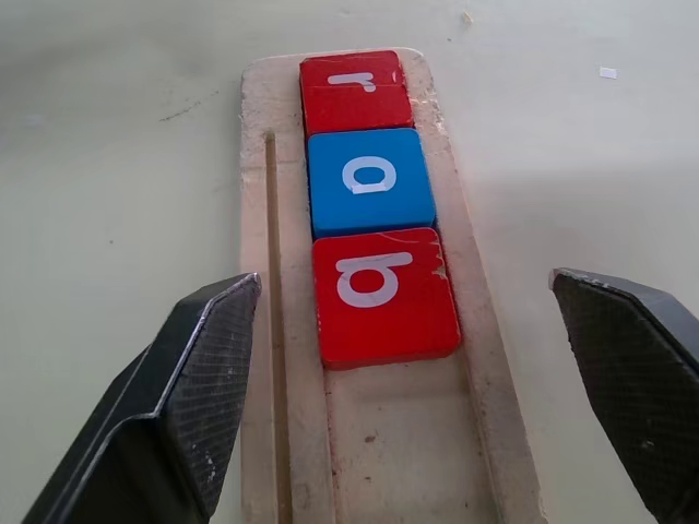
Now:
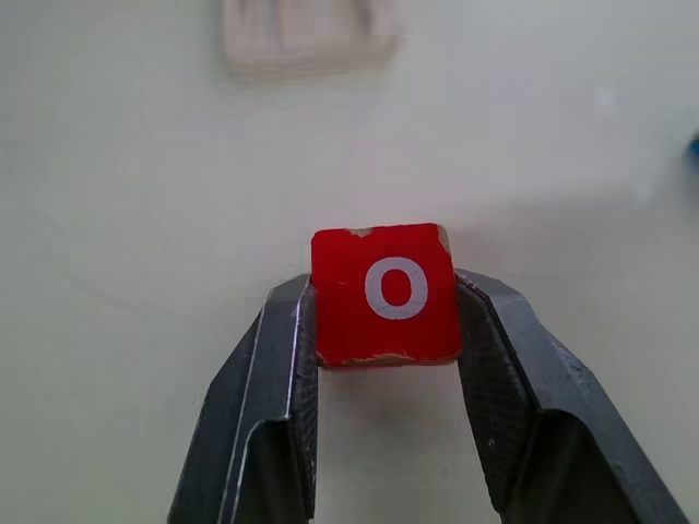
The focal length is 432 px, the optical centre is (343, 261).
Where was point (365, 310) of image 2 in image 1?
moved
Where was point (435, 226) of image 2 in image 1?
moved
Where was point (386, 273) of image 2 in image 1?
moved
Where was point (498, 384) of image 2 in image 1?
on the gripper
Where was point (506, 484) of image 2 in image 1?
on the gripper
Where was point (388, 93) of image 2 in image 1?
out of view
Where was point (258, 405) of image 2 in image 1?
on the gripper
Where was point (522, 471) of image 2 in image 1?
on the gripper
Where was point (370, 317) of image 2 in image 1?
moved
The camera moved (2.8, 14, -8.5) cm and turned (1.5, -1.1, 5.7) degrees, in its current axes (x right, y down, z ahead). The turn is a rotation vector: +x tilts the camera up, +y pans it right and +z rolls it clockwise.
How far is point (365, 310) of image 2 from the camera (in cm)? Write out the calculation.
Same point in image 1: it moved, so can't triangulate
Depth by eye ≈ 9.3 cm
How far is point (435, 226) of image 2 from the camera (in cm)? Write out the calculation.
Same point in image 1: it moved, so can't triangulate
Depth by eye ≈ 10.0 cm
